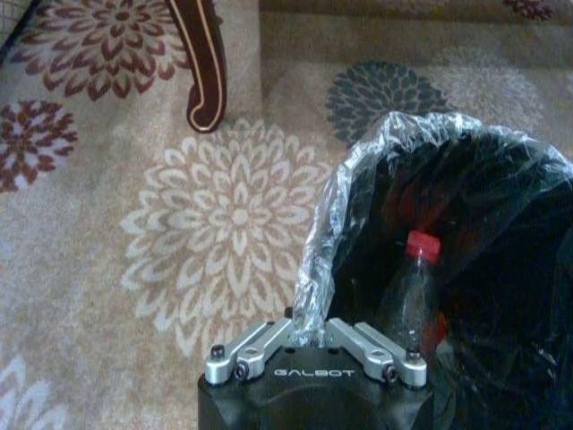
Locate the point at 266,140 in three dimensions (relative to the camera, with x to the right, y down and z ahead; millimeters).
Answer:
(-54, -130, 675)

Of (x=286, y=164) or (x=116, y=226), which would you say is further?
(x=286, y=164)

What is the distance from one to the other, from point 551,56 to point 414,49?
1.550ft

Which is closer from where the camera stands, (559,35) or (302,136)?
(302,136)

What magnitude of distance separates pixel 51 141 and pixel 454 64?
1075 millimetres

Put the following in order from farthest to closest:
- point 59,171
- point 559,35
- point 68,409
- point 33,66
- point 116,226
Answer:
point 559,35, point 33,66, point 59,171, point 116,226, point 68,409

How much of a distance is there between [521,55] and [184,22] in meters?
1.043

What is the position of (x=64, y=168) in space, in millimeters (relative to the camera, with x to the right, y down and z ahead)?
(-461, -70, 591)

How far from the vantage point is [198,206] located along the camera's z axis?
57.7 centimetres

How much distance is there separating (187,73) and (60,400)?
0.591 m

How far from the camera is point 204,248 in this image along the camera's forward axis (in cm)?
53.8

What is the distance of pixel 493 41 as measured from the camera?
3.166ft

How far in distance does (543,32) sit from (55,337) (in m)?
1.517

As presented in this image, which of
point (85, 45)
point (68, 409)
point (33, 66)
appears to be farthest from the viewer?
point (85, 45)

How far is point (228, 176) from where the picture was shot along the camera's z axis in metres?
0.617

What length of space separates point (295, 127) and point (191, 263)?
0.345 metres

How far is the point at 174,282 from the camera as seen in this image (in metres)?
0.504

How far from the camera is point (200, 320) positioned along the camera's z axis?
0.478 metres

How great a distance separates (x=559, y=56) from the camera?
3.118 ft

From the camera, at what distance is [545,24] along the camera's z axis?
1.042 metres

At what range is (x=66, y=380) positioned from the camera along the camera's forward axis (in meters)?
0.423

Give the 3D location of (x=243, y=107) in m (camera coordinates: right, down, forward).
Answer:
(-0.115, -0.198, 0.716)
